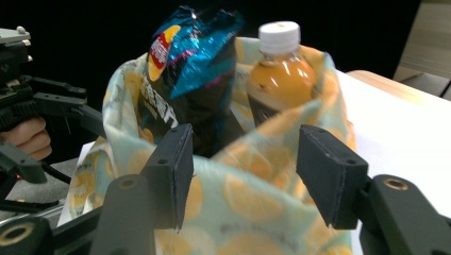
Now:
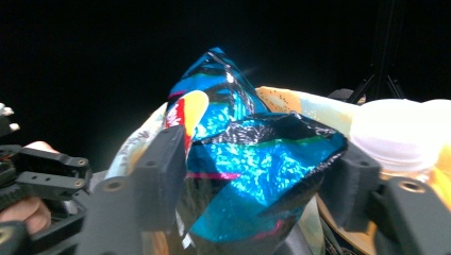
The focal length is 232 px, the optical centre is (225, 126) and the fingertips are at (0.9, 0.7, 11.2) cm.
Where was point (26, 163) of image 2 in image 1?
[38, 90]
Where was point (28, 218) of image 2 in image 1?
[37, 133]
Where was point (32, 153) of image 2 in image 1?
[42, 81]
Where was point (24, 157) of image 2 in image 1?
[36, 83]
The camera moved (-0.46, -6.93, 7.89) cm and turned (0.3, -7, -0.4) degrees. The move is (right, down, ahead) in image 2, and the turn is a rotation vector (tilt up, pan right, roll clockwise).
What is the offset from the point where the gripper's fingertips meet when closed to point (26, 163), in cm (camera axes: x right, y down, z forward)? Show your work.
In image 1: (38, 90)
Lens distortion: small
Corrected for the turn = (38, 90) rotated by (-0.3, 7, 0.4) degrees = (81, 93)
Shift in y = 93 - 163 = -70 px
Pixels from centre = 93 - 126 = -33 px
Depth = (focal length * move down - pixels from centre * move ahead) / shift = (232 * (-6.93) - (-33) * 7.89) / (-70) = (-1607.76 - (-260.37)) / (-70) = -1347.39 / (-70) = 19.2 cm
Right of the camera ~ -16.7 cm
Down from the camera ~ 3.1 cm
Offset = (right, down, depth) - fingertips = (-16.7, 3.1, 19.2) - (0.9, 0.7, 11.2) = (-17.6, 2.4, 8.0) cm
Would closing now pinch that exact spot? no
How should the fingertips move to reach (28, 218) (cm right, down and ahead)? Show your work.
In image 1: (37, 133)
Lens distortion: small
Corrected for the turn = (37, 133) rotated by (-0.3, 7, 0.4) degrees = (80, 132)
Shift in y = 132 - 218 = -86 px
Pixels from centre = 132 - 126 = 6 px
Depth = (focal length * move down - pixels from centre * move ahead) / shift = (232 * (-6.93) - 6 * 7.89) / (-86) = (-1607.76 - 47.34) / (-86) = -1655.1 / (-86) = 19.2 cm
Right of the camera ~ -16.5 cm
Down from the camera ~ 7.7 cm
Offset = (right, down, depth) - fingertips = (-16.5, 7.7, 19.2) - (0.9, 0.7, 11.2) = (-17.4, 7.0, 8.0) cm
Would closing now pinch that exact spot? no
